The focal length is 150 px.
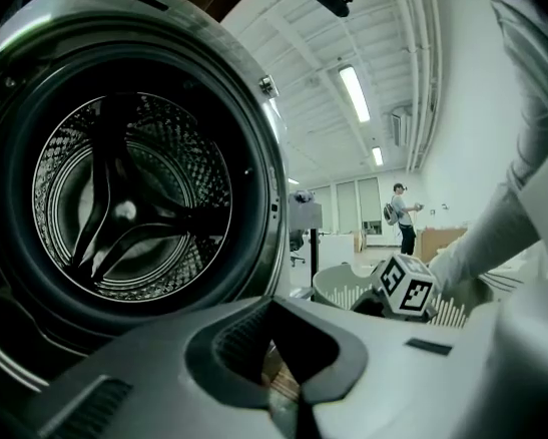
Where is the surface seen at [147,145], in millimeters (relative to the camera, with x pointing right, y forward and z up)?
(-469, 431, 278)

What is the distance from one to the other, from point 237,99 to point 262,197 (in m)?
0.20

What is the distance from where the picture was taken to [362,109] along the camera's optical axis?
186.0 centimetres

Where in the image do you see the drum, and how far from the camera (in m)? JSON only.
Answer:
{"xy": [133, 206], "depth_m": 0.417}

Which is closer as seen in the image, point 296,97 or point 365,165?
point 296,97

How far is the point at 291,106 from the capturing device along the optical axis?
7.776 feet

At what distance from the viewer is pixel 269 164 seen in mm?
319

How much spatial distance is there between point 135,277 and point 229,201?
469 mm

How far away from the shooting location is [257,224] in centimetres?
29.0

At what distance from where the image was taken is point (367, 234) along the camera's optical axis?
485.3cm

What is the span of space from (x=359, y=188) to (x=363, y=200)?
1.562 ft

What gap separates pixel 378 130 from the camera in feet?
9.02

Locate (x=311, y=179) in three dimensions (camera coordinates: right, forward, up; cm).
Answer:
(143.3, 565.5, 153.6)

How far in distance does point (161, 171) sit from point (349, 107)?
2.99 m

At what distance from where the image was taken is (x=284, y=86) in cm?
191.5

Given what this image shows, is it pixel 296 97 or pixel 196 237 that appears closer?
pixel 196 237

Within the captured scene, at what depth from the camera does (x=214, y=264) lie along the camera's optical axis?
10.77 inches

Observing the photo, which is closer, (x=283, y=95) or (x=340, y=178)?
(x=283, y=95)
